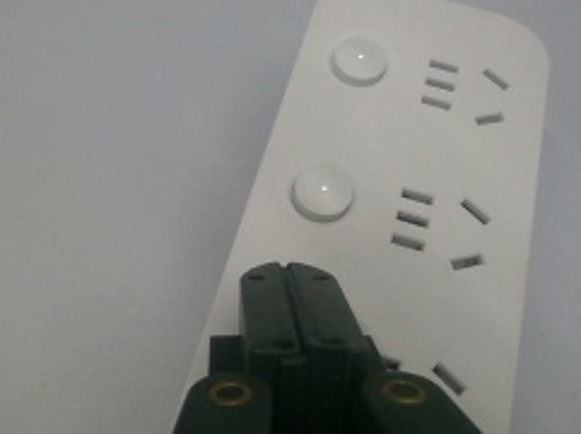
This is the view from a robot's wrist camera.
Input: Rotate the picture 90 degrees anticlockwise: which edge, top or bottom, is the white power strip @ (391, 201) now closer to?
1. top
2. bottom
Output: 1. top
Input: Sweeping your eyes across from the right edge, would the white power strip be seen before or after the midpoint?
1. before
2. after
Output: 1. before
